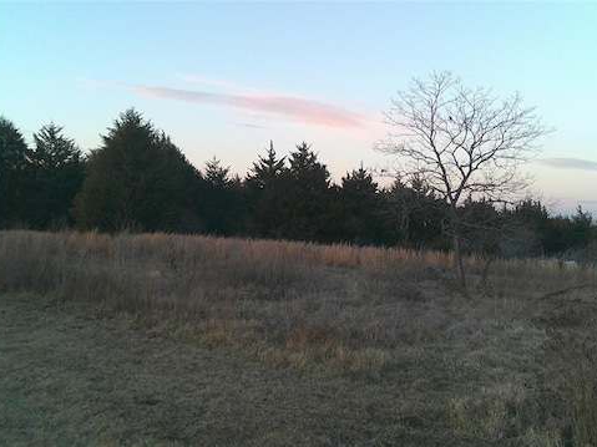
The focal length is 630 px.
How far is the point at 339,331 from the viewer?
29.8ft

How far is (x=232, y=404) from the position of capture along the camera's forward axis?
20.0 ft

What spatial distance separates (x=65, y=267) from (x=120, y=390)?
716 centimetres

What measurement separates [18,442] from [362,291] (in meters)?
9.50

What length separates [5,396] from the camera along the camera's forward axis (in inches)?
242

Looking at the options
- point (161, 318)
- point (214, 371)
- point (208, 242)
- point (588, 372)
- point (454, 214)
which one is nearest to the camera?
point (588, 372)

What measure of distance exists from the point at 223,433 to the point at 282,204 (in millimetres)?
37696

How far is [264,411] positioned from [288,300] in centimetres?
693

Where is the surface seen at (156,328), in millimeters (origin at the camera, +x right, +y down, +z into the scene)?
(-2184, 1609, 9573)

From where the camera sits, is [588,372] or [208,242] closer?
[588,372]

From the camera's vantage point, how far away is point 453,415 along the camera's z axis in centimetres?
587

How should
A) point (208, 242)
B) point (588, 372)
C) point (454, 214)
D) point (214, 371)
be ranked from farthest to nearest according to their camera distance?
point (208, 242), point (454, 214), point (214, 371), point (588, 372)

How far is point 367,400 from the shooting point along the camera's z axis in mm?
6328

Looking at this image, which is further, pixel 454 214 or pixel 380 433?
pixel 454 214

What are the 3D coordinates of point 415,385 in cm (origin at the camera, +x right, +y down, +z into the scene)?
(130, 179, 695)

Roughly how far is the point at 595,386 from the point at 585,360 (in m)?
0.32

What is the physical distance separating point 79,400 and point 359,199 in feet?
138

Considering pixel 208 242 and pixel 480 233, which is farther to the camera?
pixel 208 242

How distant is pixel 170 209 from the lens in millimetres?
38622

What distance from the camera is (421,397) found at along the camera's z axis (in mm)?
6501

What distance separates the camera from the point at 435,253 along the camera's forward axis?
22075mm

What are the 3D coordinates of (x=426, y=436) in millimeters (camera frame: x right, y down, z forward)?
(1094, 1818, 5364)

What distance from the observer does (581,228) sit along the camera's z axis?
52853 millimetres
